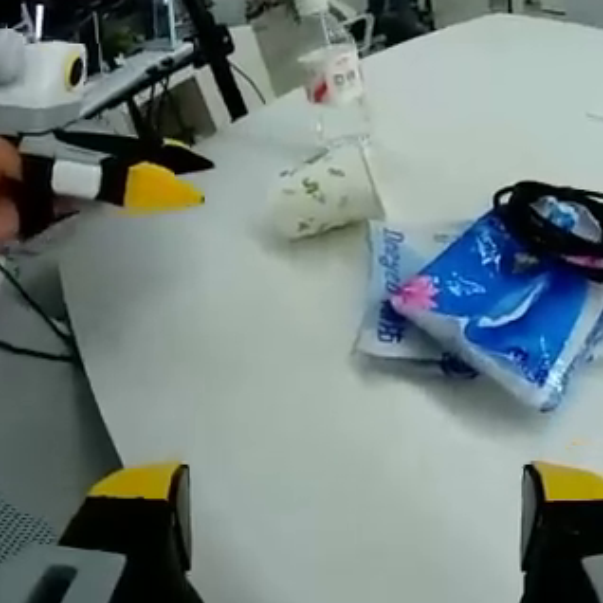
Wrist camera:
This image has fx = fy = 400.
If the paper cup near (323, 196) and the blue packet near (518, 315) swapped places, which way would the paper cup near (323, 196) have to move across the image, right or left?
right

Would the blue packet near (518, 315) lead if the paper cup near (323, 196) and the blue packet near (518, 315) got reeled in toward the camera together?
yes

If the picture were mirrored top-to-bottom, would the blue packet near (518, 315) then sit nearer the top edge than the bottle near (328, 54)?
yes

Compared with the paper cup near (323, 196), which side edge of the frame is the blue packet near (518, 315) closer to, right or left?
right

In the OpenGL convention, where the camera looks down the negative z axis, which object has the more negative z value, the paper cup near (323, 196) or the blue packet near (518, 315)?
the paper cup

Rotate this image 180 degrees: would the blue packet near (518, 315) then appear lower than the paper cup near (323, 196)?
no

